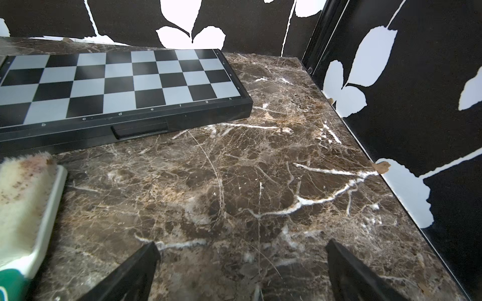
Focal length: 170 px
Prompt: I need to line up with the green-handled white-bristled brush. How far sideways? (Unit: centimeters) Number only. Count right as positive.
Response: -16.2

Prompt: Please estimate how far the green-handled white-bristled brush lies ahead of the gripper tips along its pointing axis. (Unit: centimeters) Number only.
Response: 4.8

